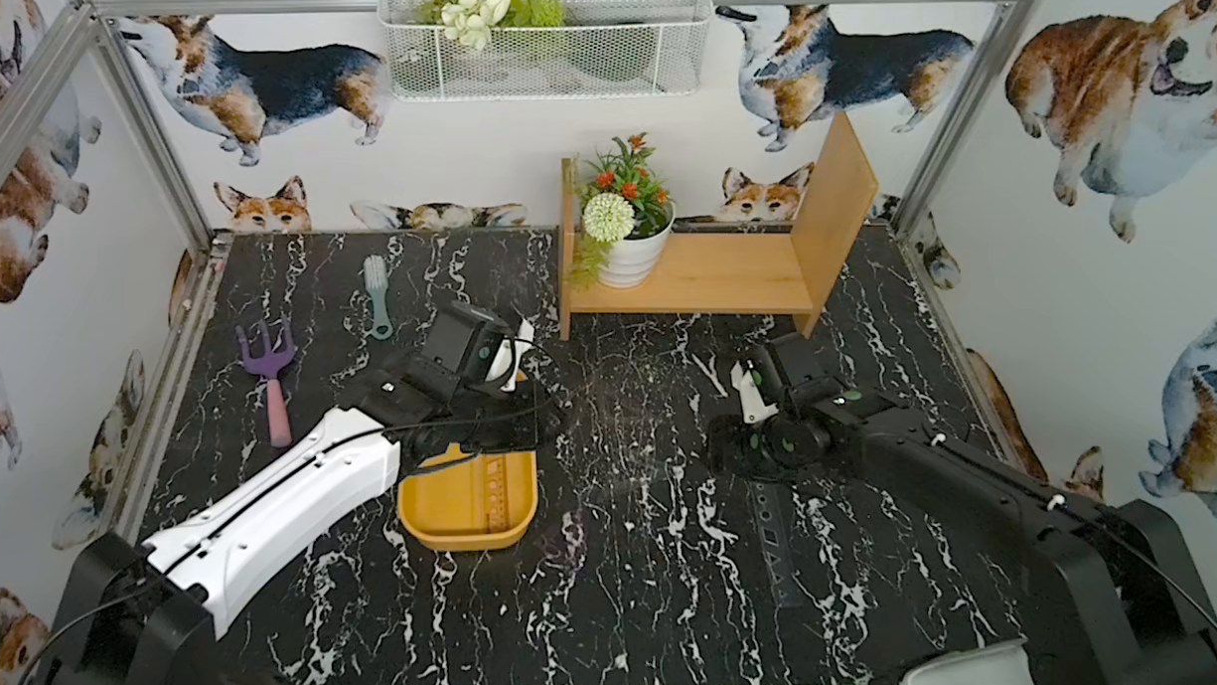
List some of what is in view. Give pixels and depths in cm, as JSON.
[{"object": "white potted plant", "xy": [633, 258], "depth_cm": 98.8}, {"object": "purple pink garden fork", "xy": [270, 358], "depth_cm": 108.1}, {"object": "wooden shelf", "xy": [700, 272], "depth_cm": 107.9}, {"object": "teal cleaning brush", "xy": [376, 269], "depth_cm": 118.0}]
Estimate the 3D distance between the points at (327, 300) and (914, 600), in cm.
88.6
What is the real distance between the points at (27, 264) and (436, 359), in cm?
52.4
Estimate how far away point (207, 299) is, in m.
1.179
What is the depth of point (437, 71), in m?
0.899
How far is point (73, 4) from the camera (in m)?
0.916
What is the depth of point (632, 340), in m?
1.101
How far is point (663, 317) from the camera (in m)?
1.117
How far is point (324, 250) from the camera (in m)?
1.227
